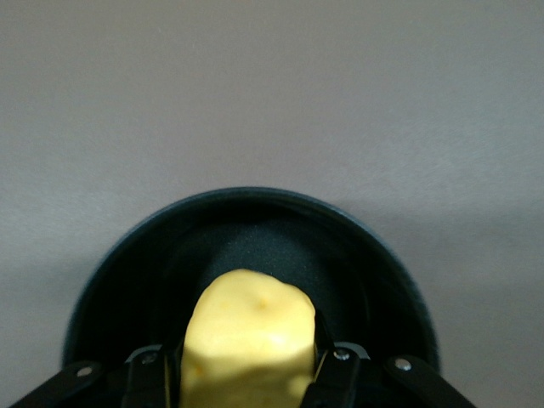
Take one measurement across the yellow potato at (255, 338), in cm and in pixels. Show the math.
Physical size ≈ 5.1 cm
Edge pixels: (185, 338), (314, 338)
Size in pixels = 314 − 185 = 129 px
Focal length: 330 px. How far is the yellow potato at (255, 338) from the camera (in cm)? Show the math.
Distance from the camera = focal length × physical size / size in pixels = 330 × 5.1 / 129 = 13.0 cm
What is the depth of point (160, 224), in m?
0.153
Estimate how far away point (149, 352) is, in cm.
11.7
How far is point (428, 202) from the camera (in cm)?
23.2
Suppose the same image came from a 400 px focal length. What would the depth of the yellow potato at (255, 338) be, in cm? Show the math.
Distance from the camera = focal length × physical size / size in pixels = 400 × 5.1 / 129 = 15.8 cm
